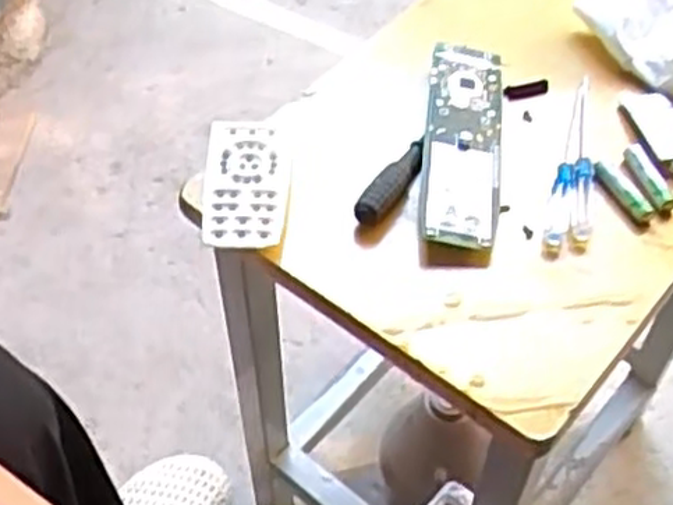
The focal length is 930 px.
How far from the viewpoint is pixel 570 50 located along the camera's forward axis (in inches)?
22.88

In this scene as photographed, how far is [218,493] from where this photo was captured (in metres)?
0.82

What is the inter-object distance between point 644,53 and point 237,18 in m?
0.81

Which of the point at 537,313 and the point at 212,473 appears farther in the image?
the point at 212,473

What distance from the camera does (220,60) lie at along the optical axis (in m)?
1.21

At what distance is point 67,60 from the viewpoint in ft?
3.97

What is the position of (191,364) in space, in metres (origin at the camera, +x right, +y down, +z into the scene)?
(-0.146, 0.113, 0.938)

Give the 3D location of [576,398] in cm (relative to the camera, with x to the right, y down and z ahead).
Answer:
(10.9, 6.6, 42.4)

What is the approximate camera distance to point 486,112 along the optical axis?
52.7cm

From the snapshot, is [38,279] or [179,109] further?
[179,109]

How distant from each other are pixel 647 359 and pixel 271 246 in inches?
17.18

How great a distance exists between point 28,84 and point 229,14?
0.28 m

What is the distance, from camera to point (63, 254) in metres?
1.03

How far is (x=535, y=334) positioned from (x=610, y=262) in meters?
0.06

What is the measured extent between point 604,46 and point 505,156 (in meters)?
0.11

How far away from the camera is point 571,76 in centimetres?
55.8

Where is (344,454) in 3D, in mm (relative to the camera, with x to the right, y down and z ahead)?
(8, 192, 890)

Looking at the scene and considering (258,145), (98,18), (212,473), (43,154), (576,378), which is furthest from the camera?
(98,18)

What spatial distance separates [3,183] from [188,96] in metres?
0.25

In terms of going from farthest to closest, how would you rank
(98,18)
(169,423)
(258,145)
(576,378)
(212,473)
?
(98,18) → (169,423) → (212,473) → (258,145) → (576,378)

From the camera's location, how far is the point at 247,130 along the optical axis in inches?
20.13

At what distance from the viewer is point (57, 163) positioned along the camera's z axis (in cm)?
109.9
